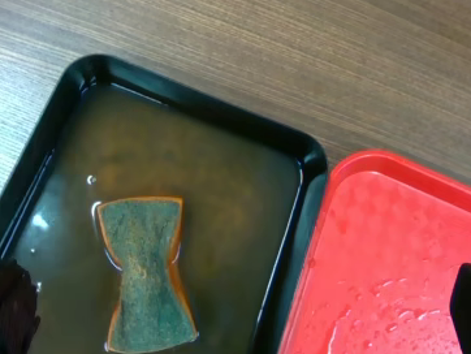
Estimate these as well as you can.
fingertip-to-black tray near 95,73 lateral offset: left 102 mm
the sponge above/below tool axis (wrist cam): down 136 mm
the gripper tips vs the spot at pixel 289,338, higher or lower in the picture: higher
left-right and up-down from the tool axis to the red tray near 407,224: right 129 mm and down 133 mm
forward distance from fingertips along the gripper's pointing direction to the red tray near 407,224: 196 mm
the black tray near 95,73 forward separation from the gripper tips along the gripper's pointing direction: 211 mm
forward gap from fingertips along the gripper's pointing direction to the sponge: 103 mm
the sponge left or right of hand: left
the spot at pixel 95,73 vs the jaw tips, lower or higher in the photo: higher
